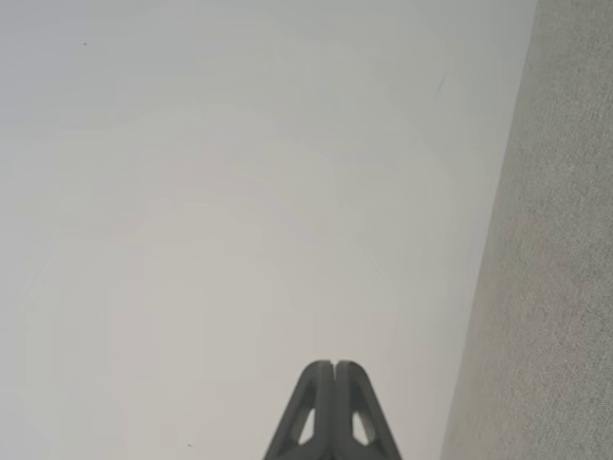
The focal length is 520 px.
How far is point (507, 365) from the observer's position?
0.327 meters

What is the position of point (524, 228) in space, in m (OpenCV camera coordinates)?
(0.133, 0.000, 0.315)

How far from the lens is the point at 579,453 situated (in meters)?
0.228

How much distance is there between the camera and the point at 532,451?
11.00 inches

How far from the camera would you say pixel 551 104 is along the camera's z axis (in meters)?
0.289

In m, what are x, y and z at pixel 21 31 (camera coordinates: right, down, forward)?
(-0.248, -0.172, 0.476)

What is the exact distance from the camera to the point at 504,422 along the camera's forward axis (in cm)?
32.5

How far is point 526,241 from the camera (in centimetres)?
30.9

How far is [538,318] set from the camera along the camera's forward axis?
284 millimetres

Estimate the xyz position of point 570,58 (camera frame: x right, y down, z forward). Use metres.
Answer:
(0.135, -0.087, 0.270)

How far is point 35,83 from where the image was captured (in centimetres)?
48.8

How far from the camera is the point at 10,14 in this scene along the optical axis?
0.472m
